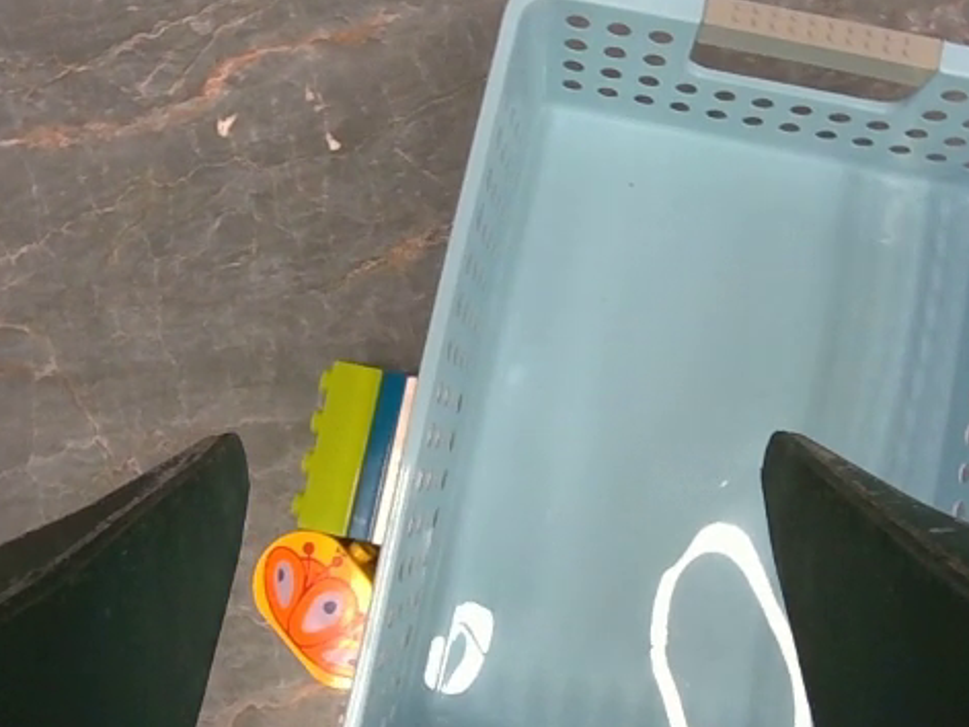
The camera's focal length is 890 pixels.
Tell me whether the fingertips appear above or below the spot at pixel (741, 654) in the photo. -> above
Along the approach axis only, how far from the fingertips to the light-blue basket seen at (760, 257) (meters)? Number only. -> 0.18
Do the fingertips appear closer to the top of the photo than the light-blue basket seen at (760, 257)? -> no
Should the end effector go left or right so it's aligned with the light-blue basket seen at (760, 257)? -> right
